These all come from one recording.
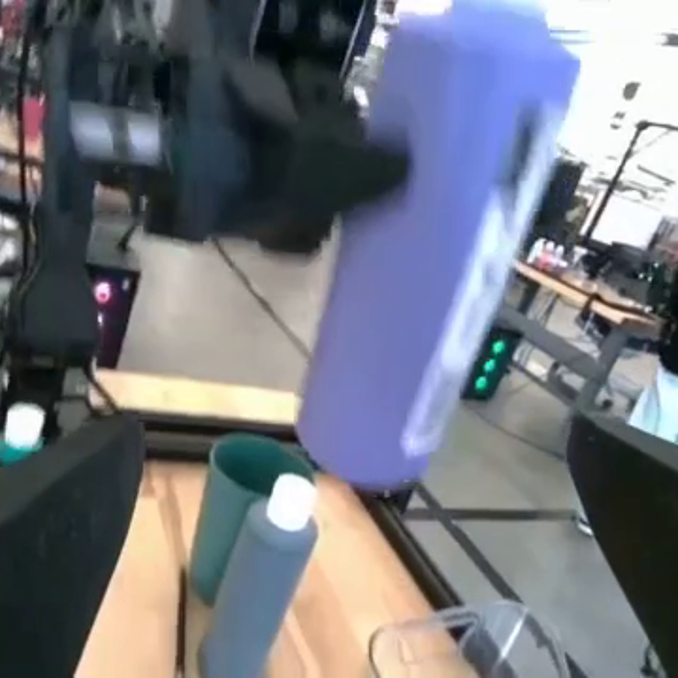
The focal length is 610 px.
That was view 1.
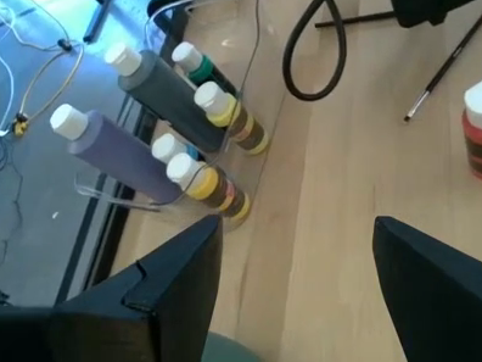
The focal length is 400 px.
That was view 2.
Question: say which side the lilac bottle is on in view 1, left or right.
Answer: Right.

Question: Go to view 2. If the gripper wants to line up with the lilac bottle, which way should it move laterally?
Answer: Left.

